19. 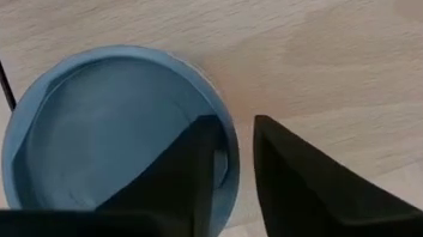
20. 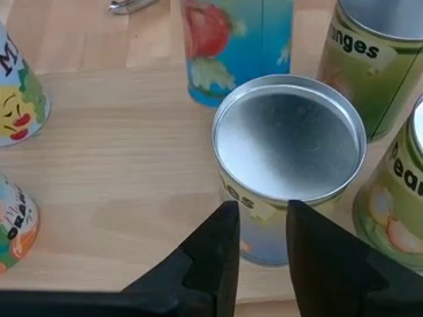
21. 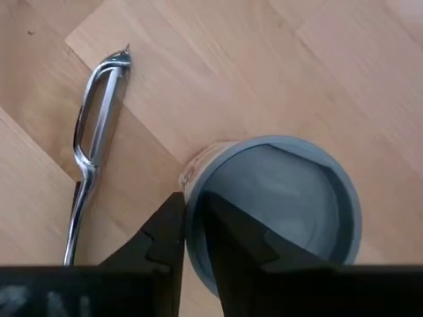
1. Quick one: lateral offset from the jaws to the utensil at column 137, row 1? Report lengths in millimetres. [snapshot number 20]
115 mm to the left
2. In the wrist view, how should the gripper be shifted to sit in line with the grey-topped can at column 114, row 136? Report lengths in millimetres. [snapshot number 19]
34 mm to the left and 4 mm down
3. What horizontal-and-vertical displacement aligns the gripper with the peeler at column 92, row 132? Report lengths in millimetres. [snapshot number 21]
52 mm to the left and 17 mm up
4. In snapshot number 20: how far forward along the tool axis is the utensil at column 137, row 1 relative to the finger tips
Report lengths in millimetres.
370 mm
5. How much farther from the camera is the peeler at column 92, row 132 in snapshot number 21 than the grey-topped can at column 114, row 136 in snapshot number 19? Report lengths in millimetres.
34 mm
